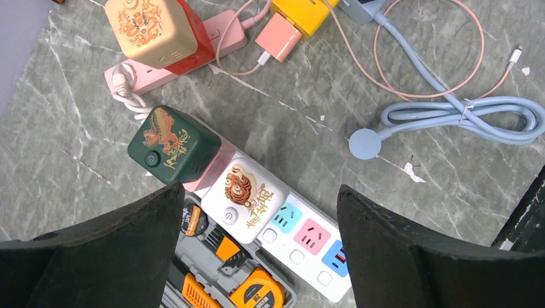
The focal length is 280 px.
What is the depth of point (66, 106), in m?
0.42
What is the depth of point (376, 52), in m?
0.35
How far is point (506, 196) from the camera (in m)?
0.33
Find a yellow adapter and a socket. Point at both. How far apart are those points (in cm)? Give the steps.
Yellow adapter: at (305, 13), depth ≈ 30.7 cm
Socket: at (313, 237), depth ≈ 33.7 cm
Offset in the image plane ≈ 25.8 cm
Depth offset = 33.7 - 30.7 = 3.0 cm
Distance = sqrt(offset in the image plane^2 + depth offset^2) = sqrt(25.8^2 + 3.0^2) = 26.0 cm
